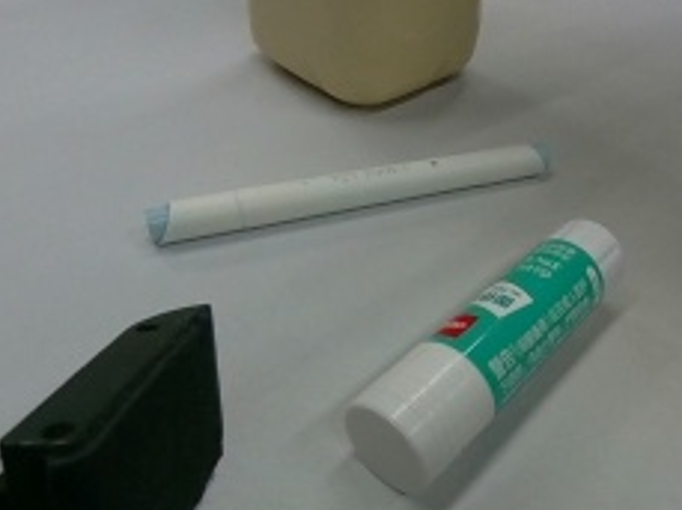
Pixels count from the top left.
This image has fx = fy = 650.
Operator: Looking at the picture, what's the actual width of the glue stick (m)?
Robot: About 0.024m.
Operator: I'm trying to tell which is farther from the camera, the white marker at (x=275, y=204) or the glue stick.
Robot: It would be the white marker.
Operator: Estimate, in the real 3D scene, the distance from the glue stick at (x=427, y=404) to the white marker at (x=275, y=204). In m, please.
Robot: My estimate is 0.098m.
